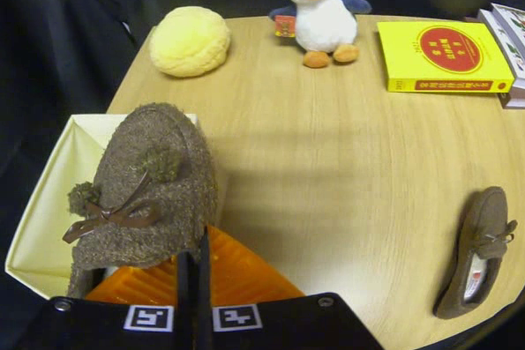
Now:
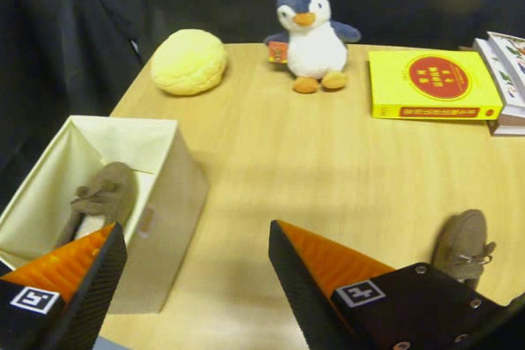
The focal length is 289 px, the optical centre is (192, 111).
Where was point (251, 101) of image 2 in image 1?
[261, 79]
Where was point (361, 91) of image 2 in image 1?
[373, 64]
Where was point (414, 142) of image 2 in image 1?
[431, 116]
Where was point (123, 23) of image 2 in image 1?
[113, 5]
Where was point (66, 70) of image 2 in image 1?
[58, 60]
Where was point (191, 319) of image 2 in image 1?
hidden
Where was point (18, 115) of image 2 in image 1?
[14, 111]
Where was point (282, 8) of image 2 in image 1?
out of view
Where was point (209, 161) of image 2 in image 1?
[225, 147]
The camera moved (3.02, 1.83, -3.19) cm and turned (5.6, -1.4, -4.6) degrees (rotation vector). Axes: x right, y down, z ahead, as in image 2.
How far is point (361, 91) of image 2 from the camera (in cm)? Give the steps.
Same point in image 1: (373, 64)
Lens distortion: too large to triangulate
Estimated depth: about 49.9 cm
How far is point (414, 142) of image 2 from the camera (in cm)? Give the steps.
Same point in image 1: (431, 116)
Lens distortion: too large to triangulate
Estimated depth: about 37.9 cm
